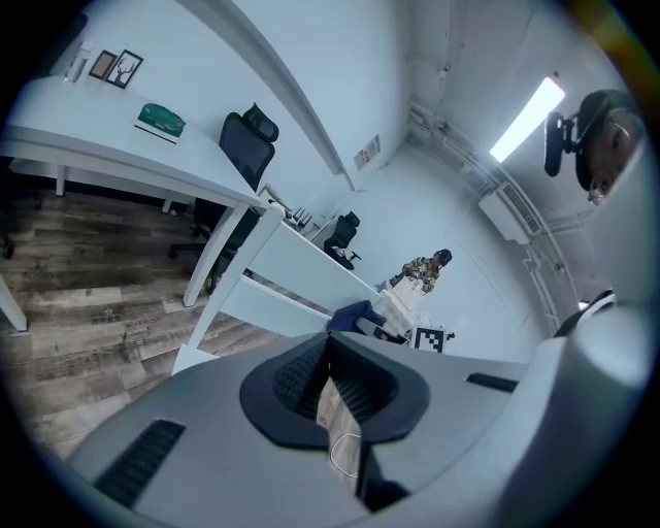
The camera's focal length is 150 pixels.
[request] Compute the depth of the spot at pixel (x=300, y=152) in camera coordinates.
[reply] 152.0 centimetres
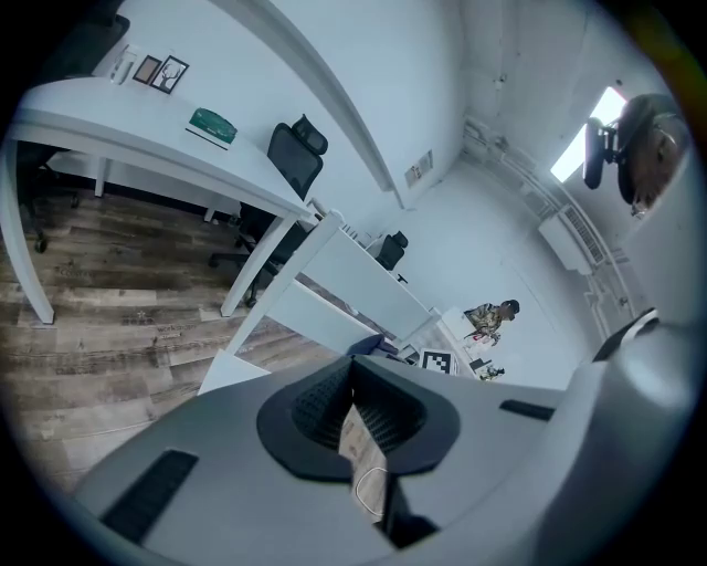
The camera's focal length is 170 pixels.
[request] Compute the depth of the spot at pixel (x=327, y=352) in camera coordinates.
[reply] 121.1 centimetres
